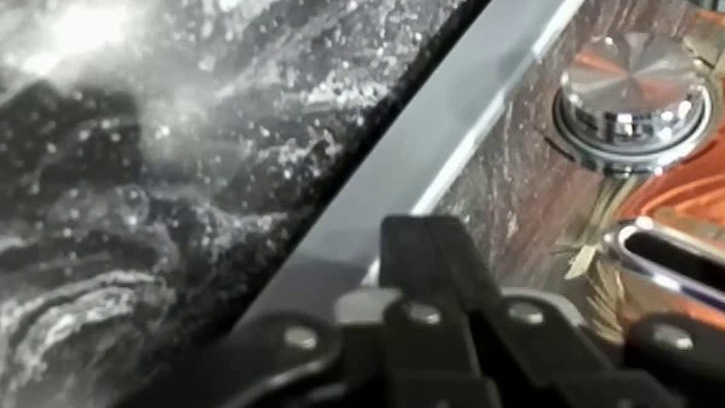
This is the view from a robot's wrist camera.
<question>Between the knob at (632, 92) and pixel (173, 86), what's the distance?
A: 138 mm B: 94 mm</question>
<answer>B</answer>
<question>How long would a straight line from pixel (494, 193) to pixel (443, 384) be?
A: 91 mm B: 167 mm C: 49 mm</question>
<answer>A</answer>
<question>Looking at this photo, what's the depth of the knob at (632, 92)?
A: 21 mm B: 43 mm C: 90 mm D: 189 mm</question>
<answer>D</answer>
